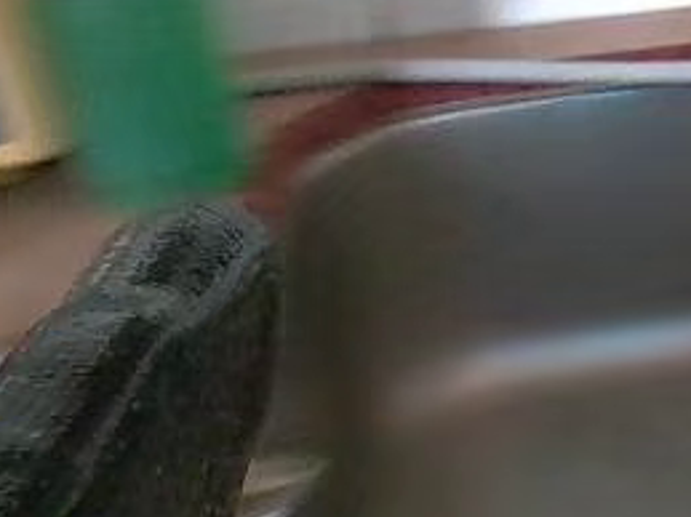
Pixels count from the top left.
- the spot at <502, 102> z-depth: 0.463 meters
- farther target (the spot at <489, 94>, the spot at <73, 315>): the spot at <489, 94>
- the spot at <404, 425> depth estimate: 0.474 meters
